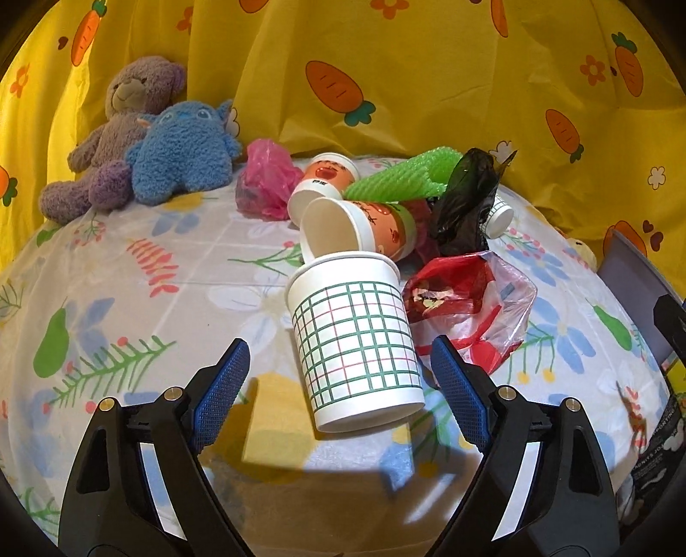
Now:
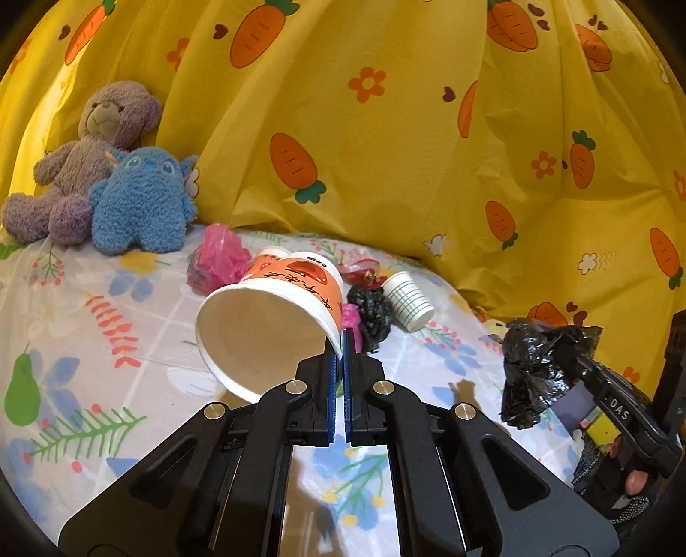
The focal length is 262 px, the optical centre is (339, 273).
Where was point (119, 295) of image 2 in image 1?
[163, 233]
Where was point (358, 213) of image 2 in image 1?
[414, 126]
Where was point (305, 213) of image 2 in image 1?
[359, 135]
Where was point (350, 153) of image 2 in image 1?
[391, 68]
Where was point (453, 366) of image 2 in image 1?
[541, 274]
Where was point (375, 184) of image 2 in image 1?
[425, 93]
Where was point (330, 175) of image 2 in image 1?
[376, 94]
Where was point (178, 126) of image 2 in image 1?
[206, 78]
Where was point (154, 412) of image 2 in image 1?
[186, 336]
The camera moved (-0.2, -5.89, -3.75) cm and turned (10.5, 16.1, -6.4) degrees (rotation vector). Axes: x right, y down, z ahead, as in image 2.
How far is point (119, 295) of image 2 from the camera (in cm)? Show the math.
Same point in image 1: (163, 233)
Lens distortion: too large to triangulate
Depth by eye ≈ 23.1 cm
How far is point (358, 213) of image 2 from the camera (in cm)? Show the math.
Same point in image 1: (414, 126)
Lens distortion: too large to triangulate
Depth by eye ≈ 53.1 cm
